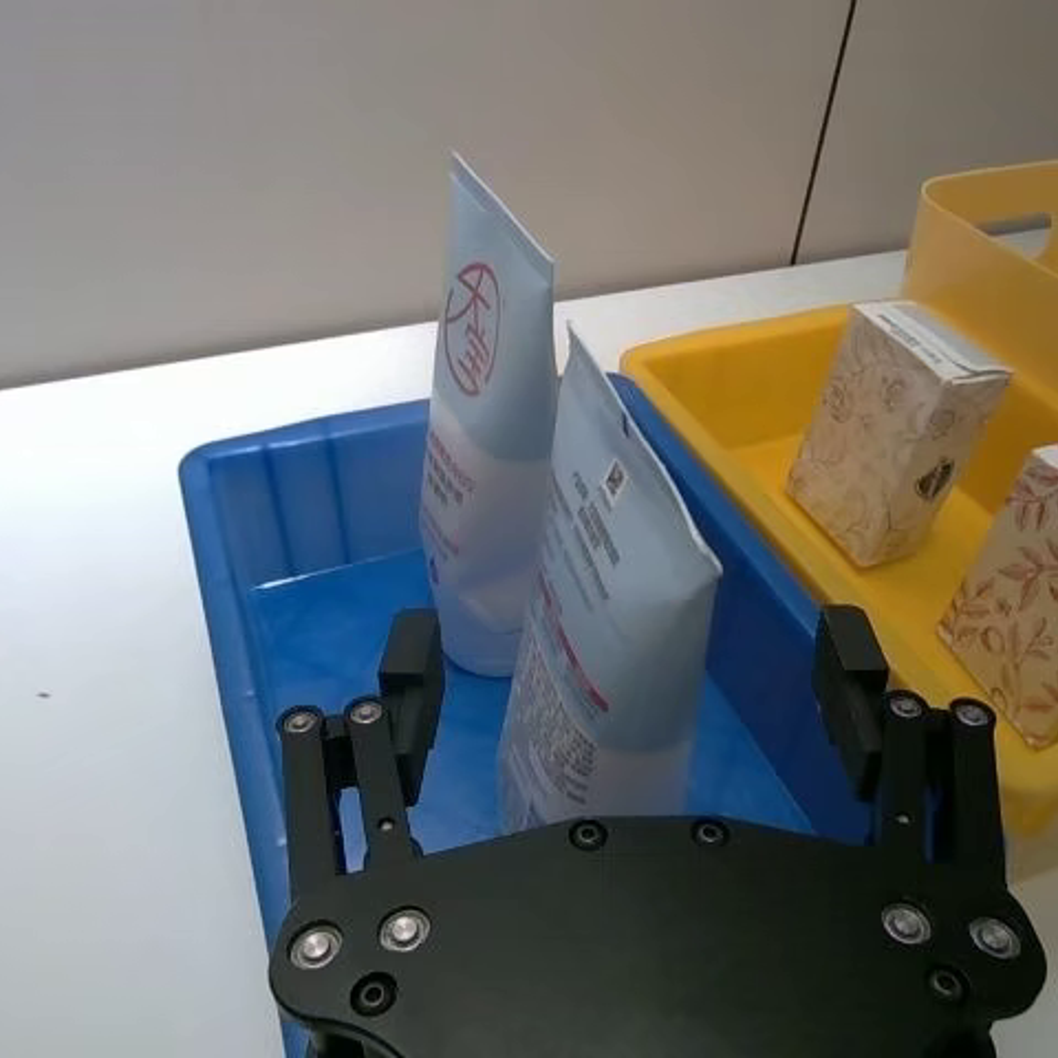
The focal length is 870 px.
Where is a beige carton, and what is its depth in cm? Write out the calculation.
Pixel: (911, 395)
Edges: (830, 534), (943, 322)
Apparent span = sqrt((943 - 830)^2 + (534 - 322)^2) = 240 px
Physical span ≈ 10.2 cm
Distance = focal length * physical span / apparent span = 870 * 10.2 / 240 = 37.0 cm
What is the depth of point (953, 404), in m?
0.329
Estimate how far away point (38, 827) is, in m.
0.268
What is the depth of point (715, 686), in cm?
33.0
